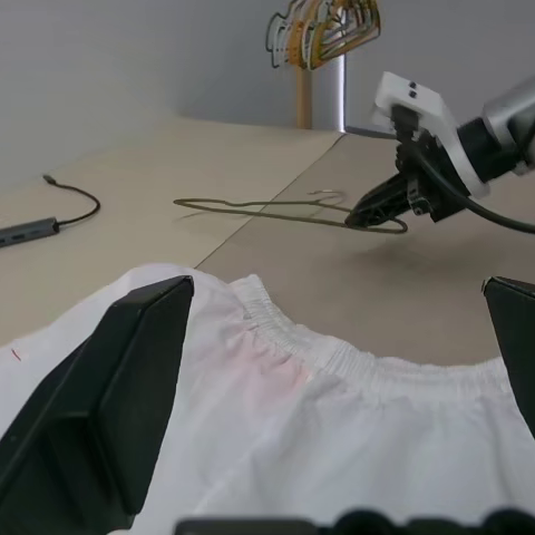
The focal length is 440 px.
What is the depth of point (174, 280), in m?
0.099
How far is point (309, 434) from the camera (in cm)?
25.6
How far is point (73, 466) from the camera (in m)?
0.061
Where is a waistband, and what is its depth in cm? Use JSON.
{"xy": [391, 376], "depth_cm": 29.2}
